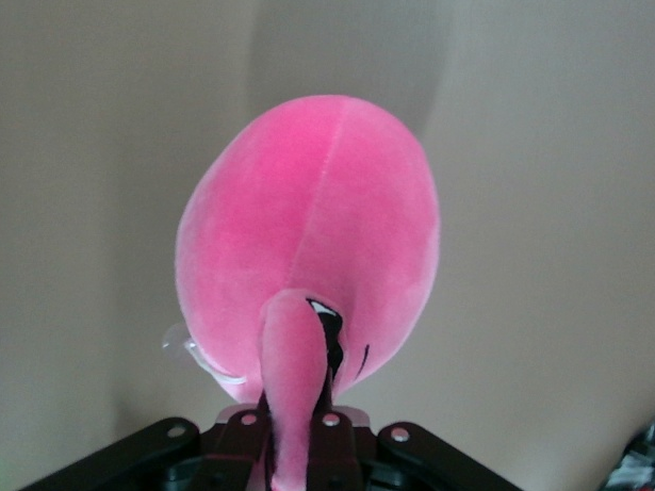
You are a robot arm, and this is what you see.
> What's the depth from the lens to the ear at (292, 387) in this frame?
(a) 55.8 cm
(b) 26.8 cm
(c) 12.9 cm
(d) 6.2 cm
c
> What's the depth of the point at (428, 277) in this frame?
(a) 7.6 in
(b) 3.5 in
a
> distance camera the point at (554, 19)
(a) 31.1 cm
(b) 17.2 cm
a
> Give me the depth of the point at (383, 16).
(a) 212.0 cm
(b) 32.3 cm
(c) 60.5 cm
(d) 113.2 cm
b
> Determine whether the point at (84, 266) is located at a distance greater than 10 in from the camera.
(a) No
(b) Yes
b
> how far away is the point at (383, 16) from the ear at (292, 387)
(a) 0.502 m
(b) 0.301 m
b
